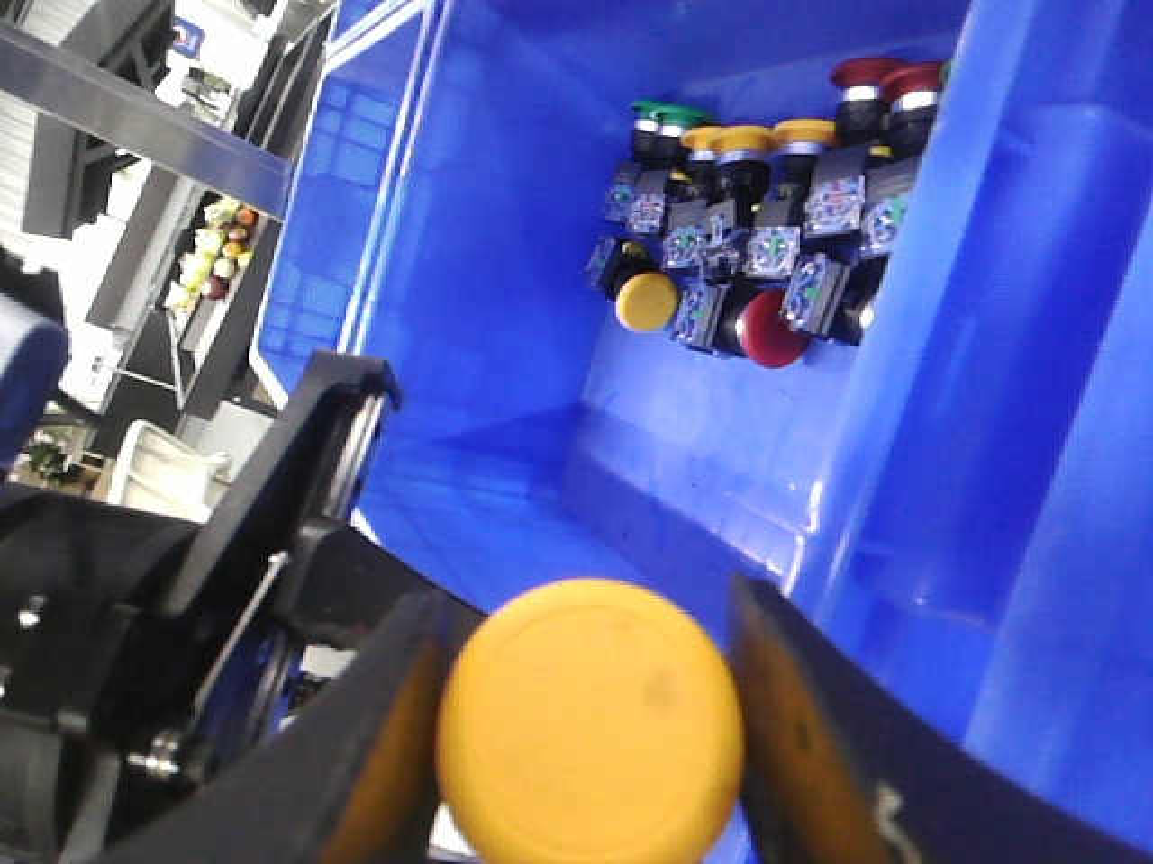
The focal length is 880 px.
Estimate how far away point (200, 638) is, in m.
0.168
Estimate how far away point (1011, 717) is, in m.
0.129
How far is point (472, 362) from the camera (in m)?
0.560
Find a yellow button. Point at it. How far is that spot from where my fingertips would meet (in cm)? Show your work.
Where the fingertips would meet: at (589, 653), depth ~ 11.7 cm
Yellow button: at (590, 742), depth ~ 9.4 cm
Forward = object depth - fingertip depth = 9.4 - 11.7 = -2.3 cm
Right of the fingertips ~ 0.0 cm
Down from the fingertips ~ 0.3 cm
Total distance = sqrt(forward**2 + right**2 + down**2) = sqrt((-2.3)**2 + 0.0**2 + 0.3**2) = 2.3 cm
